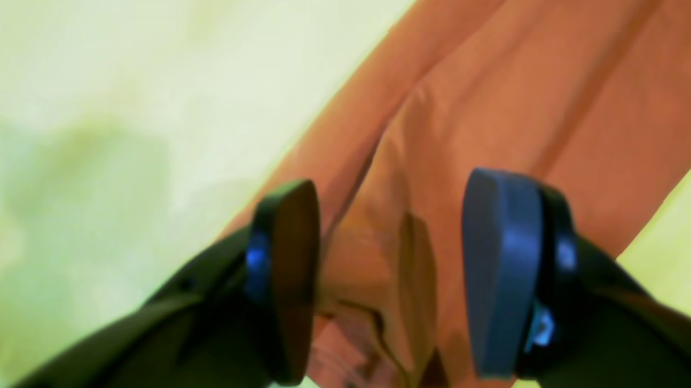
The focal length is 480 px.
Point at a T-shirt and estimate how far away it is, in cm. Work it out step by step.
Location: (580, 50)
Endpoints: (417, 2), (662, 202)
Size in pixels = √((662 − 417)² + (202 − 2)²) = 316 px
Actual size ≈ 13.1 cm
Distance from the camera = focal length × actual size ÷ size in pixels = 480 × 13.1 ÷ 316 = 19.9 cm
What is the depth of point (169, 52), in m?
0.158
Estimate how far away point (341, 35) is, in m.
0.172
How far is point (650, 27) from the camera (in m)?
0.205
